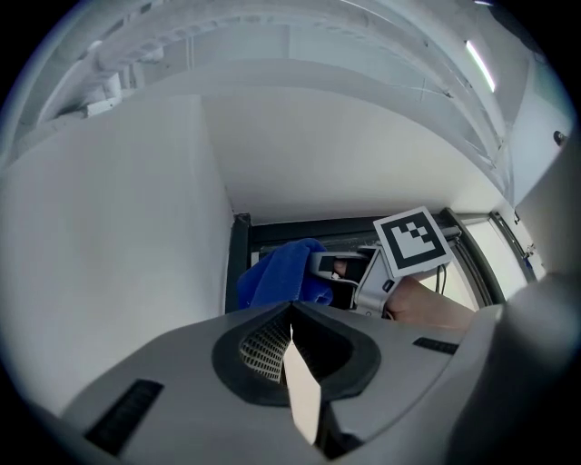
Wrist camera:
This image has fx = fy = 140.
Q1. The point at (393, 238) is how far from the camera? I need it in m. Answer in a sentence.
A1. The point at (393, 238) appears at a camera distance of 0.118 metres.

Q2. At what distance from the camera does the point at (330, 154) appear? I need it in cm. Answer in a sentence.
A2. In this image, the depth of the point at (330, 154) is roughly 22.8 centimetres.

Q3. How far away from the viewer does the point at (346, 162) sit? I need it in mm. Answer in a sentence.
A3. Along the camera's viewing axis, the point at (346, 162) is 242 millimetres out.

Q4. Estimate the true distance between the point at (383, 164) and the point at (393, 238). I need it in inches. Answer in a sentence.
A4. The actual distance between the point at (383, 164) and the point at (393, 238) is close to 9.0 inches.

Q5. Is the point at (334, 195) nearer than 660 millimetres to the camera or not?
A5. Yes

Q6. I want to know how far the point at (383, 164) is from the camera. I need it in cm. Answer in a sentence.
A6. From the viewpoint of this photo, the point at (383, 164) is 24.9 centimetres away.

